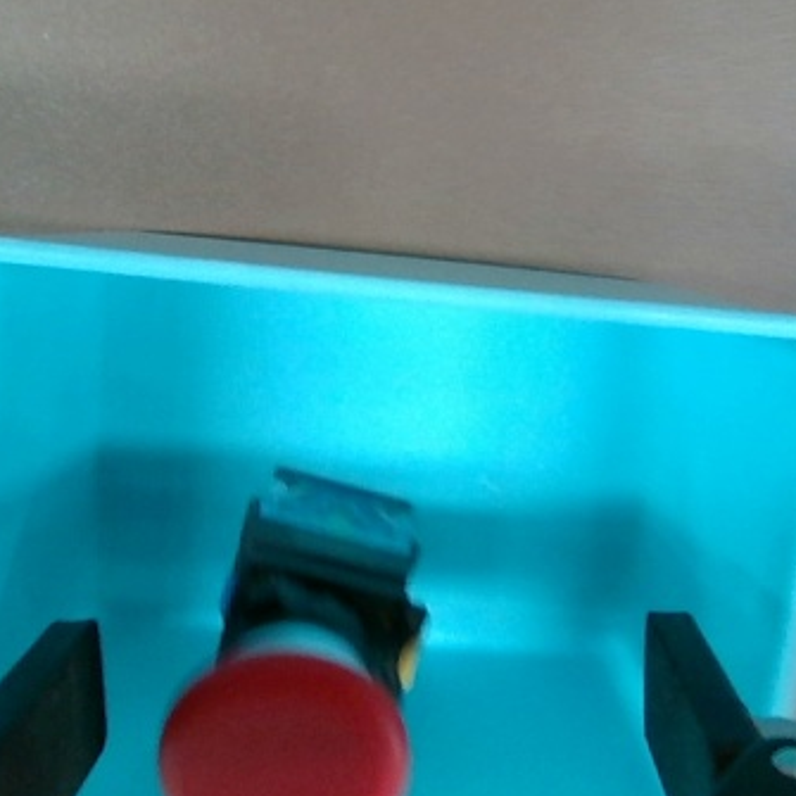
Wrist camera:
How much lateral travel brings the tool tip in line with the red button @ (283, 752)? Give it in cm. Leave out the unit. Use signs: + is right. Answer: -1.3
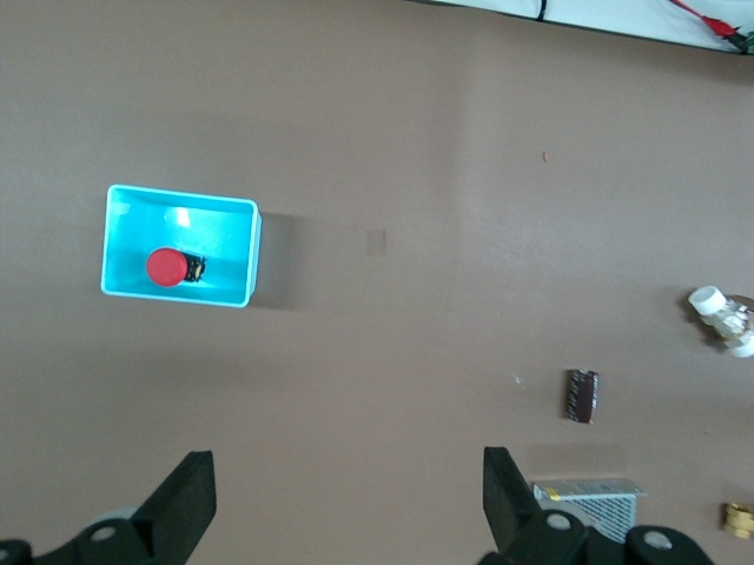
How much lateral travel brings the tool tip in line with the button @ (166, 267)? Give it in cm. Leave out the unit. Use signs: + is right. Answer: -20.2
